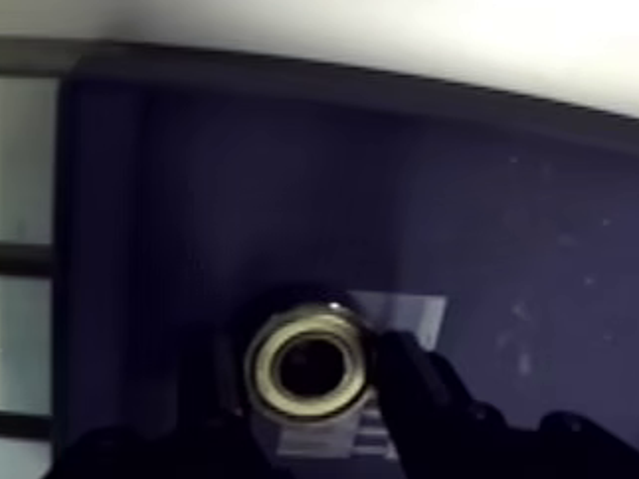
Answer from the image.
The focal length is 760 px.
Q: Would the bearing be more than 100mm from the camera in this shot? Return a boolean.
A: True
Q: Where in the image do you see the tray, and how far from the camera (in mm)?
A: (572, 286), 195mm
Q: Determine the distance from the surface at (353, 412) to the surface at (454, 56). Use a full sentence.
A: A string stretched from the surface at (353, 412) to the surface at (454, 56) would measure 94mm.
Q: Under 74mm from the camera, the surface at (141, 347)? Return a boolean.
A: False
